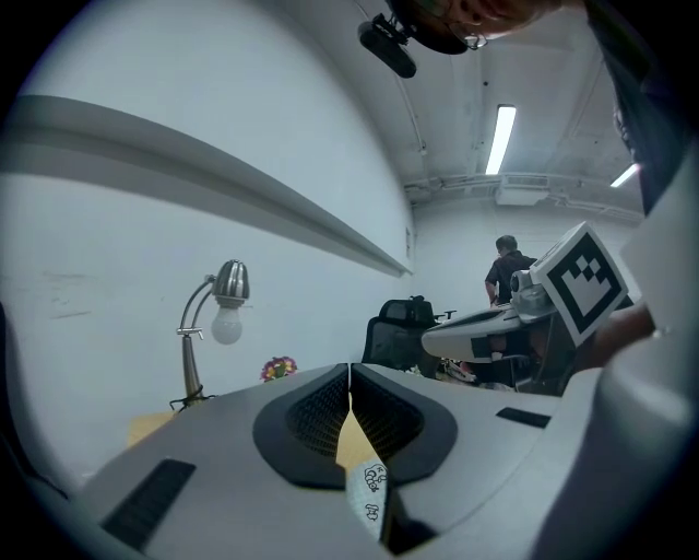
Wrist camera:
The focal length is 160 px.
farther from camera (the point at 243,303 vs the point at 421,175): point at 421,175
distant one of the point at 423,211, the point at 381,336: point at 423,211
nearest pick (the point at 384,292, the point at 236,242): point at 236,242
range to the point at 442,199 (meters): 3.3
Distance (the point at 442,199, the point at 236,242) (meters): 4.2
